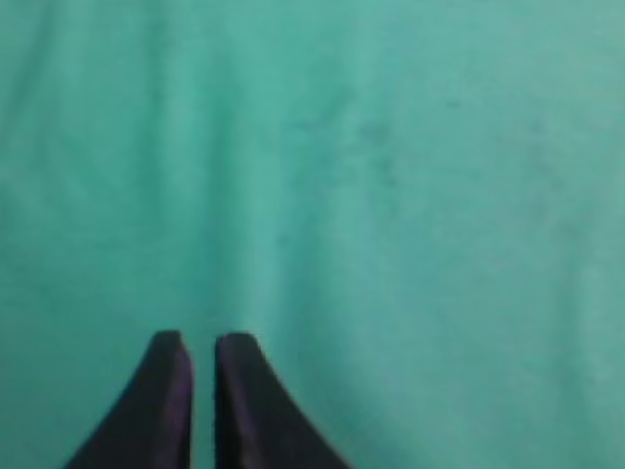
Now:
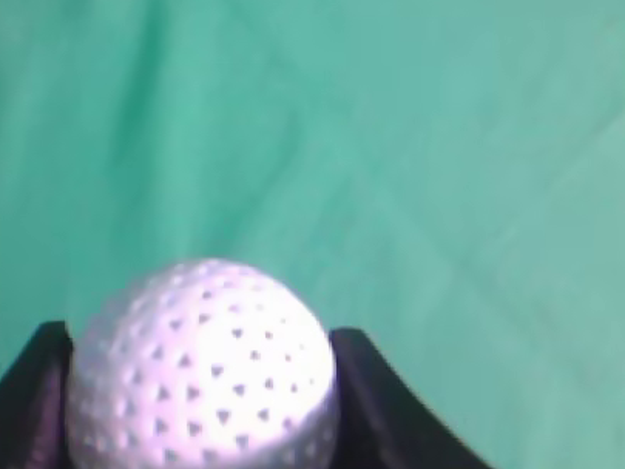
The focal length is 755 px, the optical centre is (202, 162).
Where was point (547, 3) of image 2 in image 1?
out of view
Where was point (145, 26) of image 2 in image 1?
out of view
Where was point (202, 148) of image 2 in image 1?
out of view
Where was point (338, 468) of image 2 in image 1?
on the gripper
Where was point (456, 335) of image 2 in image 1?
out of view
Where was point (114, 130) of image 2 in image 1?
out of view
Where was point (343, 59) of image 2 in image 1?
out of view
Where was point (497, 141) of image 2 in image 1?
out of view
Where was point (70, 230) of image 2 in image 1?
out of view
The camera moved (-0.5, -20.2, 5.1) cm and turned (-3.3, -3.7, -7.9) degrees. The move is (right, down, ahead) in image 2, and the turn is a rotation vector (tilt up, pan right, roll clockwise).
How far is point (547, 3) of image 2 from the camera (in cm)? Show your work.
Same point in image 1: out of view, so can't triangulate
Depth by eye: about 31.9 cm
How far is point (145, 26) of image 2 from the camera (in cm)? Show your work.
Same point in image 1: out of view, so can't triangulate
Depth by eye: about 32.6 cm
